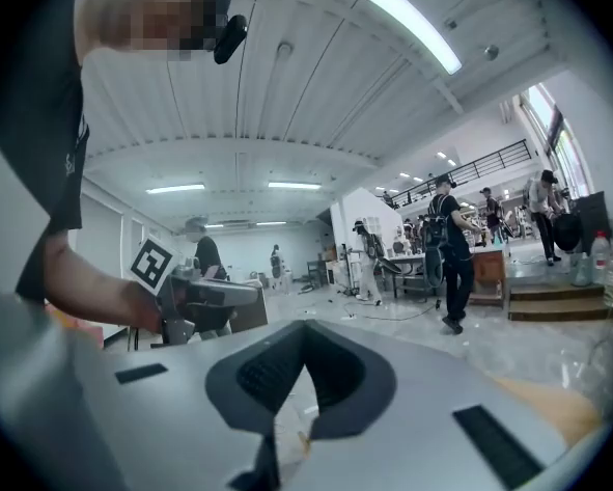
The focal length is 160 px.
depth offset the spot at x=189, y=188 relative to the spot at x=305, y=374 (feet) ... 3.9
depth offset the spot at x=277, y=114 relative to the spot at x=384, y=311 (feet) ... -2.0
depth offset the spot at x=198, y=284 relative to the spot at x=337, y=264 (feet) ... -13.8
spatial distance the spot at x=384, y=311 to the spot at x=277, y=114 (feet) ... 10.8
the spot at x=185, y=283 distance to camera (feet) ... 0.6
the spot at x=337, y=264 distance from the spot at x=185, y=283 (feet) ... 14.4
